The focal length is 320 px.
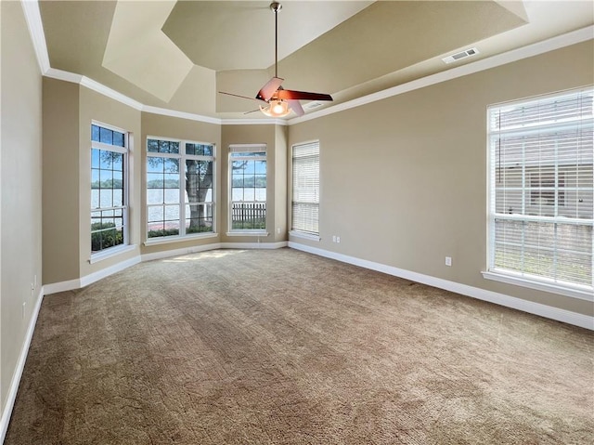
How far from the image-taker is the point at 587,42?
3.34 m

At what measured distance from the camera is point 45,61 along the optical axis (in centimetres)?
405

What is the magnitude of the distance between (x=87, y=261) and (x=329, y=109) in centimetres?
512

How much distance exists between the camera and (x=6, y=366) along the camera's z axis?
2.17 m

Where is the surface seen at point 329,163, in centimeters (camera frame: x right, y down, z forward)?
(69, -122, 678)

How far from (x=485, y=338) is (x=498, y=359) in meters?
0.41

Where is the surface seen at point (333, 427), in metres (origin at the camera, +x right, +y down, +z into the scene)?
(0.22, 1.25, 1.97)

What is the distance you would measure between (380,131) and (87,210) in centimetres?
490

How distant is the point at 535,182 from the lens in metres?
3.84

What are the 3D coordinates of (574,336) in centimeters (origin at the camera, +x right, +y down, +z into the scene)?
(274, 113, 321)

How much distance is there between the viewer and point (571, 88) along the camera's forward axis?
3.46 meters

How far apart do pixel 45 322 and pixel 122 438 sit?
238cm

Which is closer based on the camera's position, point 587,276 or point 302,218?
point 587,276

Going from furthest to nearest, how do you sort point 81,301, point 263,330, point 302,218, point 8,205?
point 302,218 → point 81,301 → point 263,330 → point 8,205

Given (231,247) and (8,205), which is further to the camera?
(231,247)

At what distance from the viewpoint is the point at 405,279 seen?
5.28m

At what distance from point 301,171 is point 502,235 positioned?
4573mm

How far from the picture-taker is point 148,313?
3795mm

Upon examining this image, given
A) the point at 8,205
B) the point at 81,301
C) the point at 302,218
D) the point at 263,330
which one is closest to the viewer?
the point at 8,205

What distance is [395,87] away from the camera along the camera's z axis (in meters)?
5.29

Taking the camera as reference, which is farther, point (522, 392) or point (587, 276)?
point (587, 276)

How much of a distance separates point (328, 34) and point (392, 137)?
6.23 ft

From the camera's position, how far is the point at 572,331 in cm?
334
